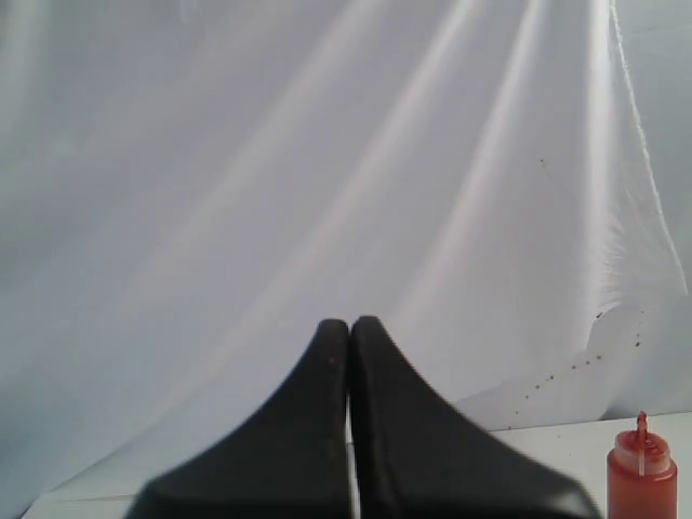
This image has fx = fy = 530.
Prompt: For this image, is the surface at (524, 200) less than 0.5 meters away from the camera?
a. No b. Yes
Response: a

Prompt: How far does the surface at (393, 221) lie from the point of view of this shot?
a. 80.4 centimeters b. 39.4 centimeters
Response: a

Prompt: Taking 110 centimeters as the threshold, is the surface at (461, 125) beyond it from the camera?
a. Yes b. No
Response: b

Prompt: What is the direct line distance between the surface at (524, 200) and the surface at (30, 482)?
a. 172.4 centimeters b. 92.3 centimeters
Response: b

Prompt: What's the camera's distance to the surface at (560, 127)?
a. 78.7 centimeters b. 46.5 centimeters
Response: a

